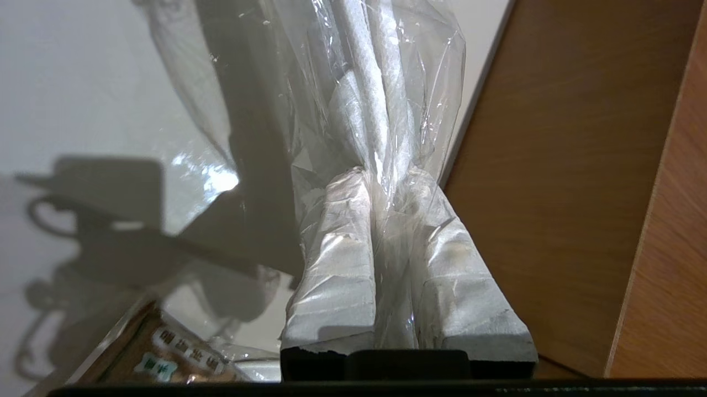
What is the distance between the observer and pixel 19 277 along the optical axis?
0.330 m

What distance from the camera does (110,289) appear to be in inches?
14.38

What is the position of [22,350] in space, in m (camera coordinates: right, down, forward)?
(-0.313, 0.142, 0.332)

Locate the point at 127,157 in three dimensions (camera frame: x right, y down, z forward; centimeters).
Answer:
(-23.4, -4.3, 36.1)

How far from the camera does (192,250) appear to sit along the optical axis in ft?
1.322

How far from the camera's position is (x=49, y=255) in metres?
0.340

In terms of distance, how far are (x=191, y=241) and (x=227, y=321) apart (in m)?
0.106

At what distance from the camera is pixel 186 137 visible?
38.4cm

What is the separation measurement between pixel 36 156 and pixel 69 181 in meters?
0.032

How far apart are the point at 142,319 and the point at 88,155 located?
0.172 meters

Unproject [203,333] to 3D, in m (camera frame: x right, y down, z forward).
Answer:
(-0.178, 0.155, 0.411)

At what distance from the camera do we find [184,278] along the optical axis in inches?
15.75

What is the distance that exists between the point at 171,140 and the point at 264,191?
114 millimetres

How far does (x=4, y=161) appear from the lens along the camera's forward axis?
1.046 ft

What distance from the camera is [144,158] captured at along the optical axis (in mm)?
370

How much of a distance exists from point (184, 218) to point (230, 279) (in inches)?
3.52

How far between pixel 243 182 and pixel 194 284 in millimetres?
129

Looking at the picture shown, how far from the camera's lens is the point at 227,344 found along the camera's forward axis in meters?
0.424
